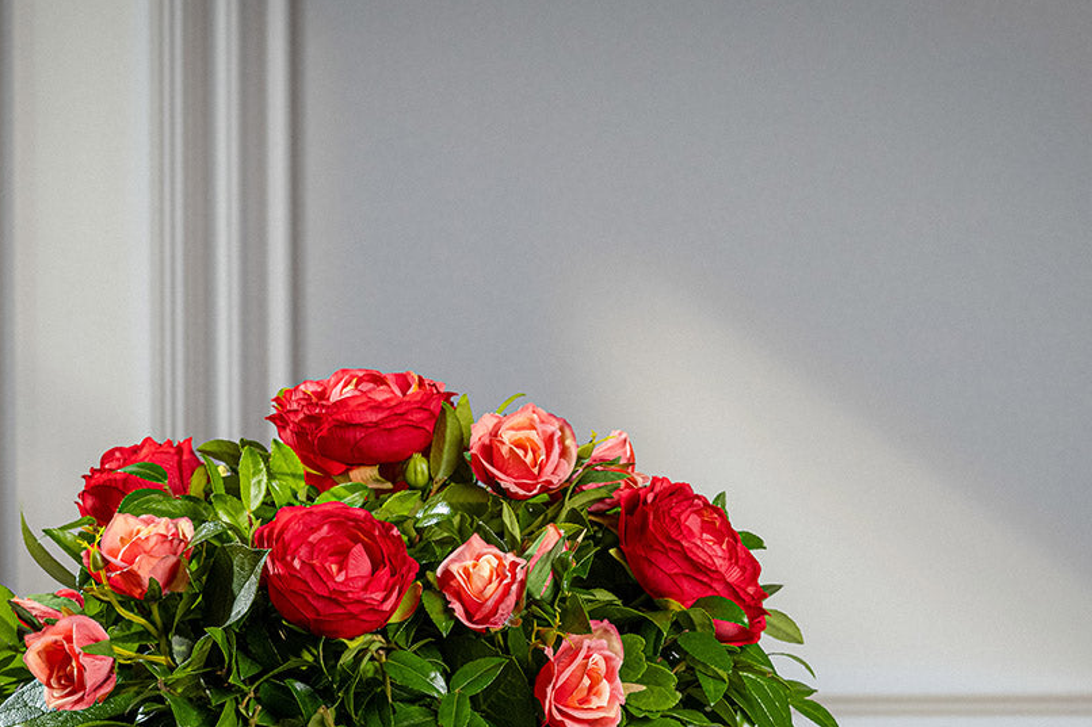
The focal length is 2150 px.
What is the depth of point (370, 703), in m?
0.839
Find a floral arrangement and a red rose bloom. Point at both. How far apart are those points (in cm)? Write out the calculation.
Floral arrangement: pixel (382, 632), depth ≈ 84.0 cm
Red rose bloom: pixel (357, 420), depth ≈ 85.3 cm
Offset across the image ≈ 8.5 cm
Depth offset = 85.3 - 84.0 = 1.3 cm
Distance = √(offset across the image² + depth offset²) = √(8.5² + 1.3²) = 8.6 cm
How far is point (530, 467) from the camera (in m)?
0.848
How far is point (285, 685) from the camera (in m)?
0.844
